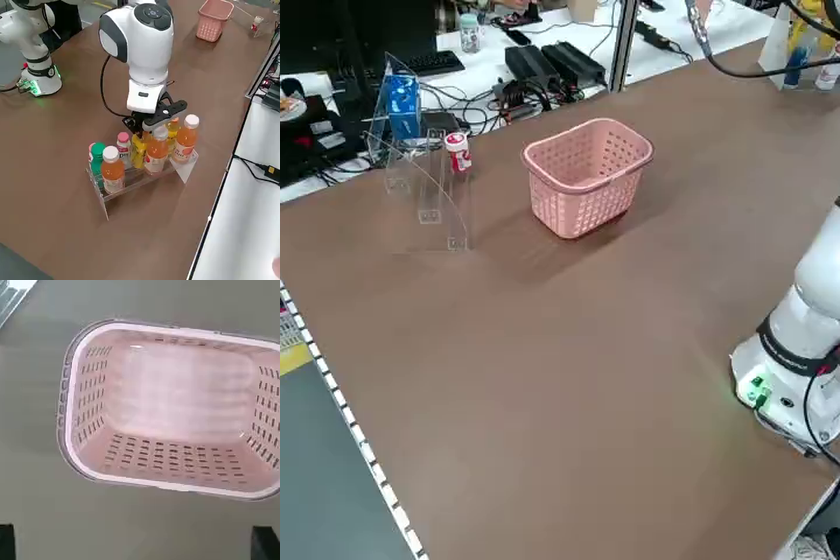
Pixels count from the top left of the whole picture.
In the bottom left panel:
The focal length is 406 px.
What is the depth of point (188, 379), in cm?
64.5
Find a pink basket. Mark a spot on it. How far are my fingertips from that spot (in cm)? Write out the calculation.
Where the fingertips would meet: at (135, 532), depth ≈ 15.6 cm
Pink basket: at (87, 396), depth ≈ 54.4 cm
Ahead = object depth − fingertip depth = 54.4 − 15.6 = 38.8 cm
Right of the fingertips ≈ -8.4 cm
Down from the fingertips ≈ -5.6 cm
Straight-line distance = √(ahead² + right² + down²) = √(38.8² + (-8.4)² + (-5.6)²) = 40.1 cm
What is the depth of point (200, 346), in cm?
63.5
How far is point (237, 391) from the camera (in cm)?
64.7
